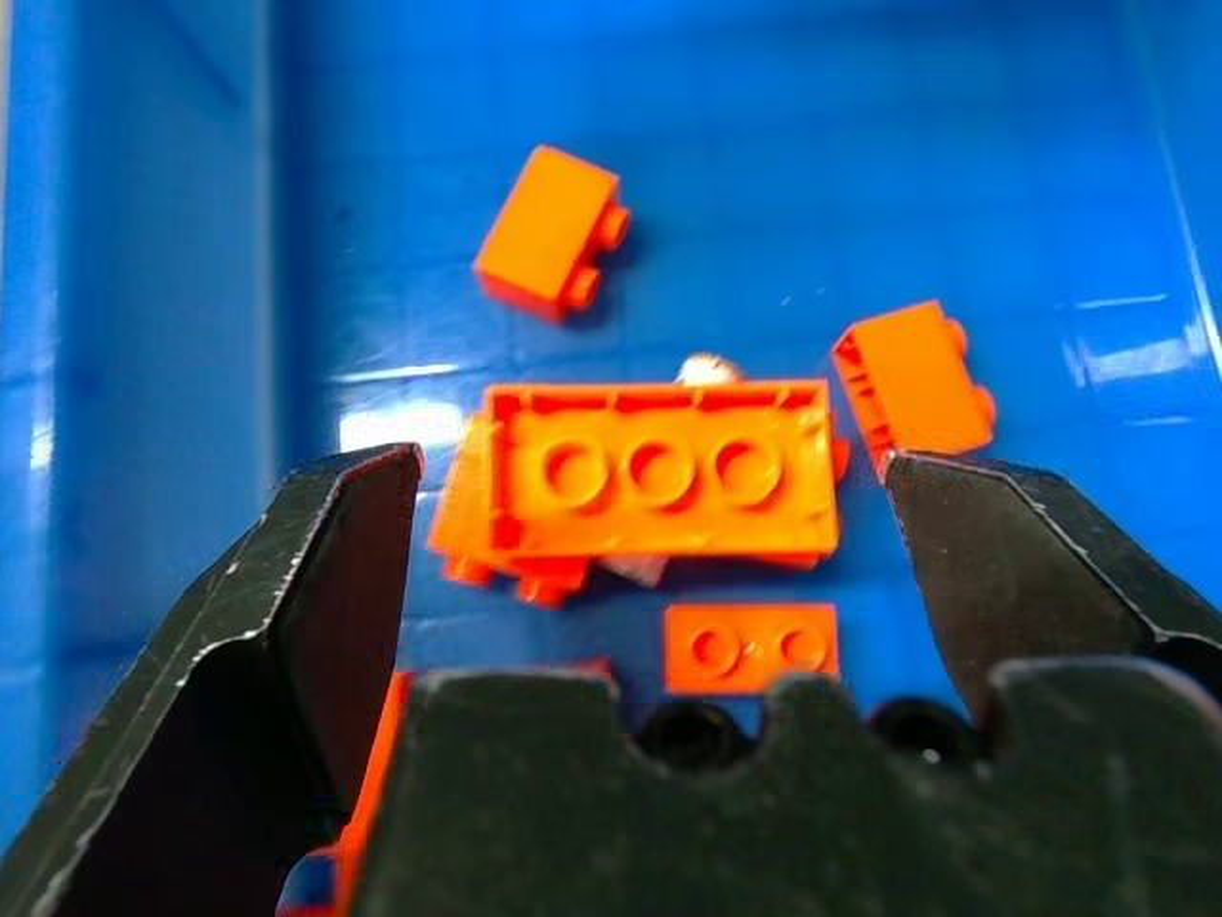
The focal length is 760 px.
* **the flat orange studded plastic brick length:** 2.3 inches
* **the flat orange studded plastic brick - width:** 1.2 inches
* **depth reading for the flat orange studded plastic brick:** 5.2 inches
